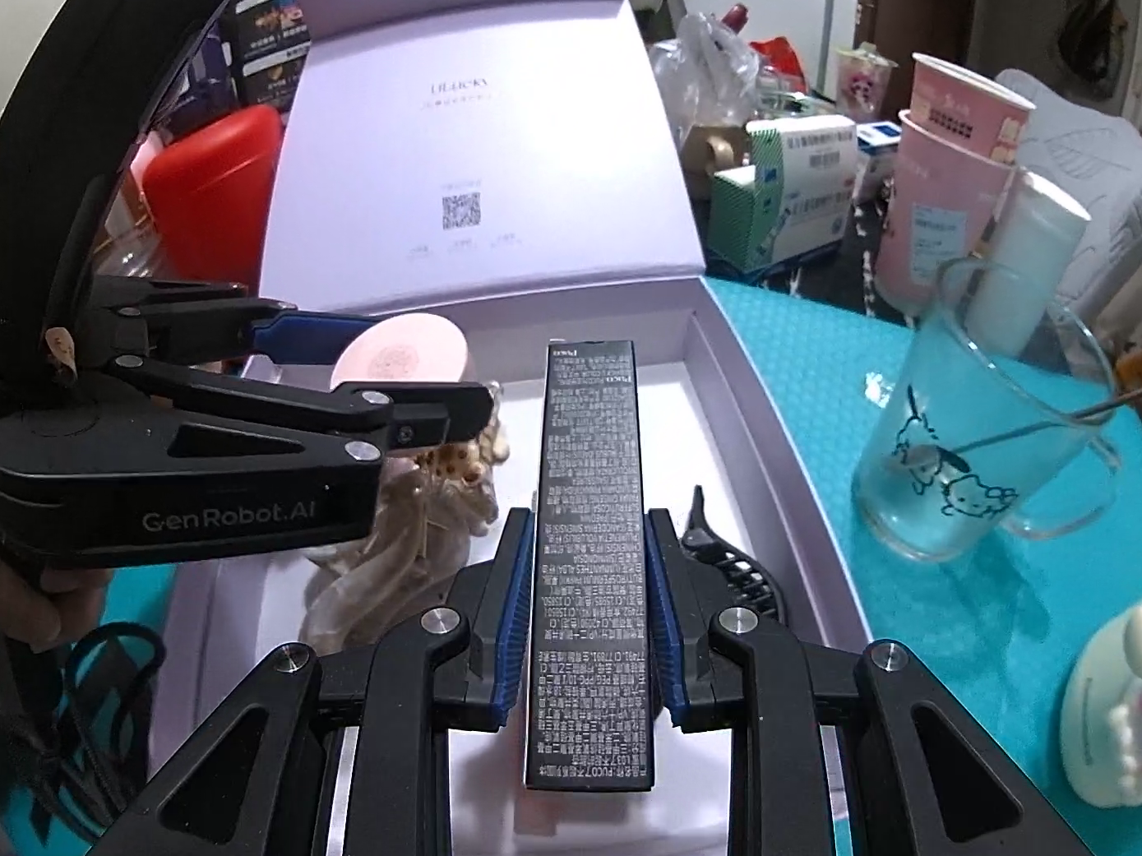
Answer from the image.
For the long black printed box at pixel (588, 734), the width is 0.024 meters.
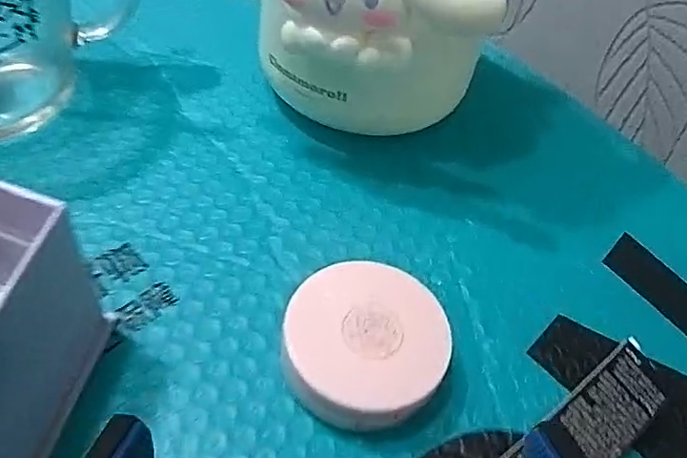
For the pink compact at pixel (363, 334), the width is 0.049 meters.
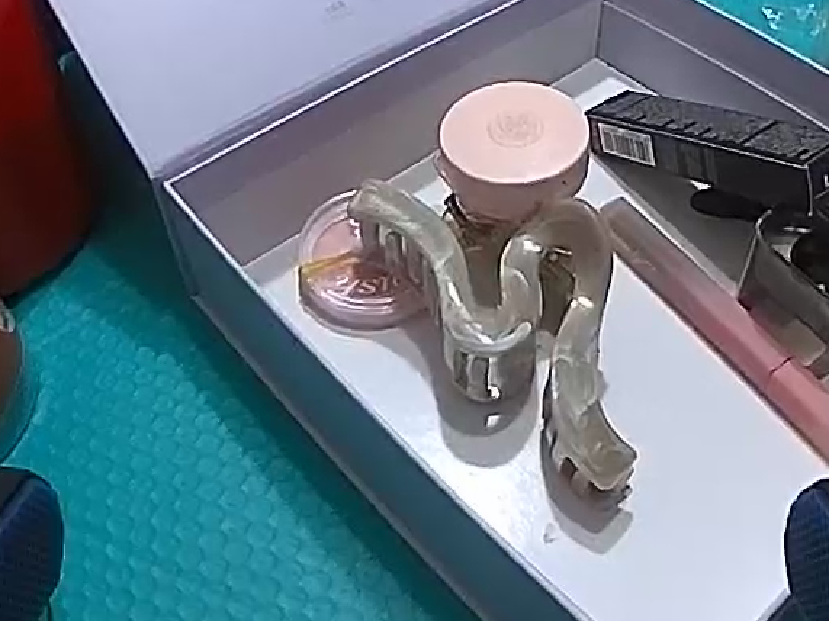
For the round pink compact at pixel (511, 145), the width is 0.053 meters.
